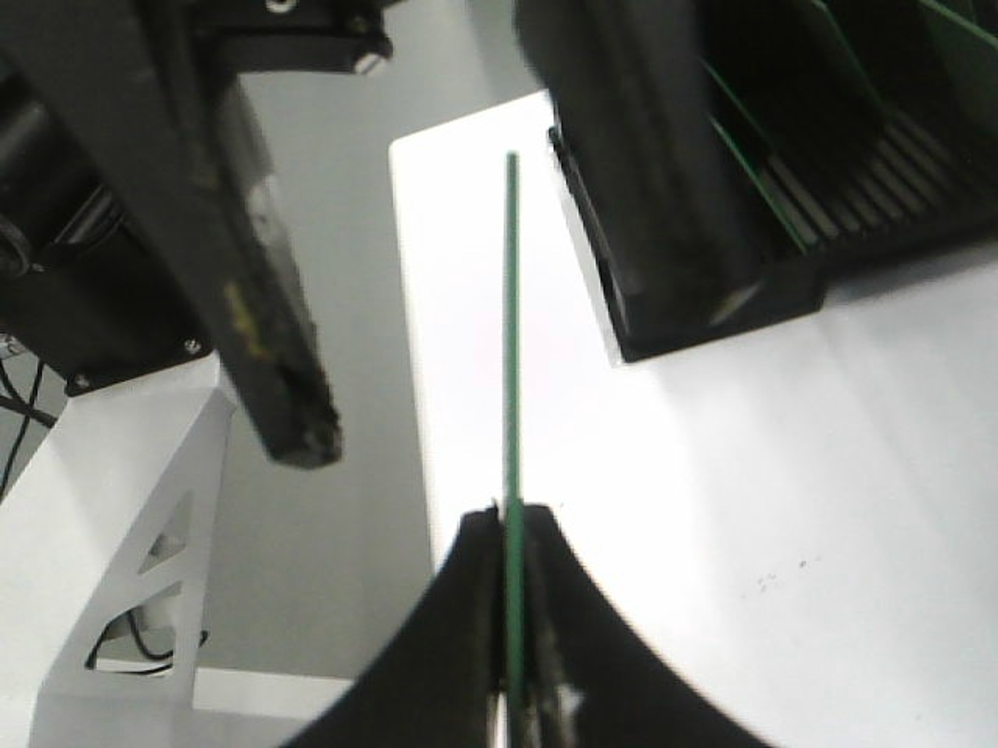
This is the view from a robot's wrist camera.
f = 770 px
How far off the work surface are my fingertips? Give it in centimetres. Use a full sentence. To bring its tips level with the work surface, the hand must descend 18.6 cm.
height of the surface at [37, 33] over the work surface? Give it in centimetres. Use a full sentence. The surface at [37, 33] is 26.3 cm above the work surface.
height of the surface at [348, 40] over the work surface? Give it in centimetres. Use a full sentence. Measured up from the work surface, the surface at [348, 40] is at 23.1 cm.
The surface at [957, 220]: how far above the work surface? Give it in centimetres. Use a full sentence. Measured up from the work surface, the surface at [957, 220] is at 2.7 cm.
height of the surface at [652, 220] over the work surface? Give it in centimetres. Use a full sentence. Measured up from the work surface, the surface at [652, 220] is at 22.5 cm.
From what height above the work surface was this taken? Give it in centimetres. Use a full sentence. The camera is 29.3 cm above the work surface.
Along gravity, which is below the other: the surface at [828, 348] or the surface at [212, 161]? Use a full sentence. The one that's lower is the surface at [828, 348].
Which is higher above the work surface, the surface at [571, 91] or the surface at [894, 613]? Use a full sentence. Of the surface at [571, 91] and the surface at [894, 613], the surface at [571, 91] is higher.
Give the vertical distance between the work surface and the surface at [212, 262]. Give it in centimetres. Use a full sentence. The surface at [212, 262] is 23.6 cm above the work surface.
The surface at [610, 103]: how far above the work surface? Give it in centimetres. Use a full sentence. Relative to the work surface, the height of the surface at [610, 103] is 23.9 cm.
